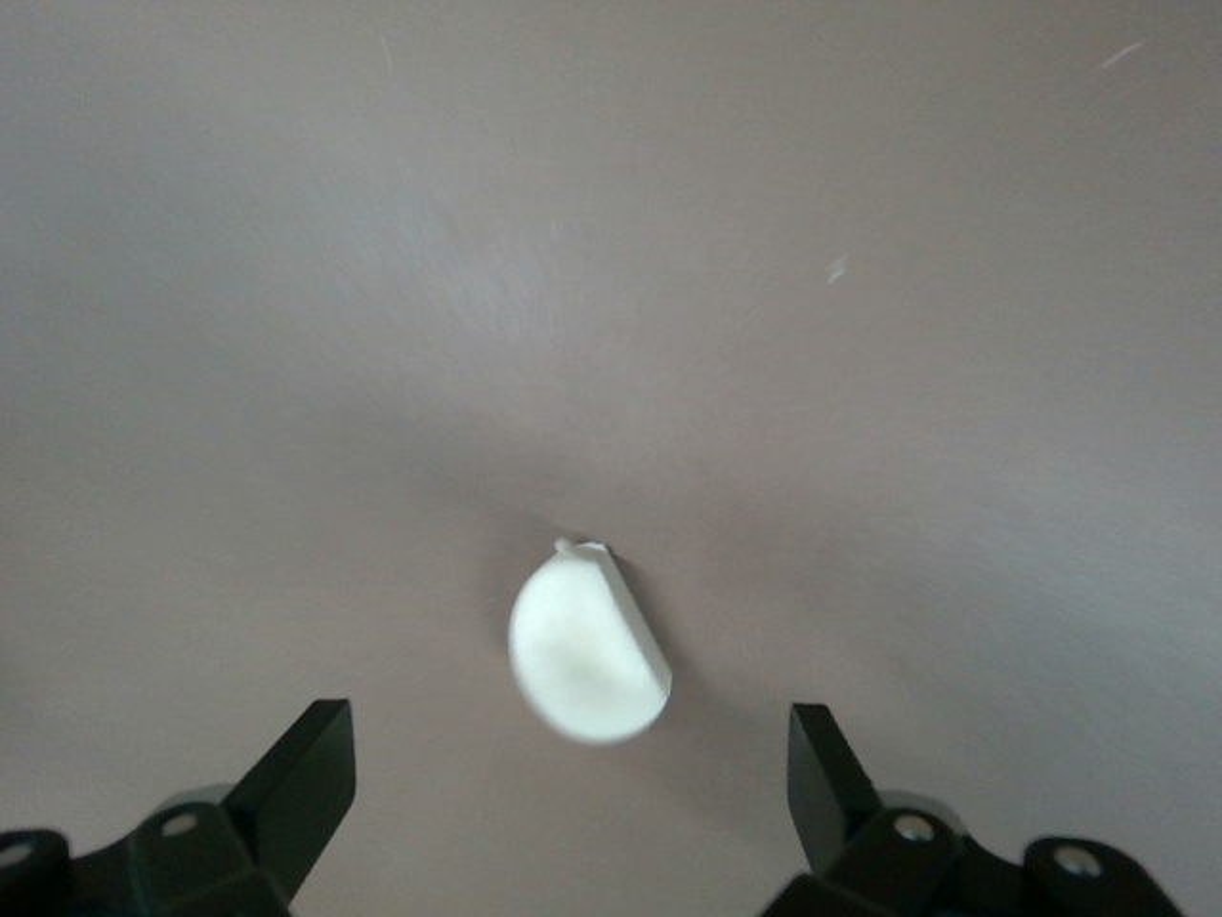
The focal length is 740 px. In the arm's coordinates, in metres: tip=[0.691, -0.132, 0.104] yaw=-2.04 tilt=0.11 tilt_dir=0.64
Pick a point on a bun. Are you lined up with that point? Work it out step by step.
Bun: at (589, 652)
Spot straight below the gripper: (611, 642)
Gap right in the image ~ -0.008 m
Gap up in the image ~ -0.003 m
Image right, in the arm's axes = (cos(yaw), sin(yaw)) = (cos(-2.04), sin(-2.04)) = (-0.452, -0.892)
Image up, in the arm's axes = (-sin(yaw), cos(yaw)) = (0.892, -0.452)
Move = gap right * image right + gap up * image up = -0.008 * (-0.452, -0.892) + (-0.003) * (0.892, -0.452) = (0.001, 0.008) m
New position = tip + move = (0.691, -0.132) + (0.001, 0.008) = (0.692, -0.124) m
Distance to move = sqrt(0.001**2 + 0.008**2) = 0.008 m
Lined up (within 0.02 m)? 0.008 < 0.02, so yes
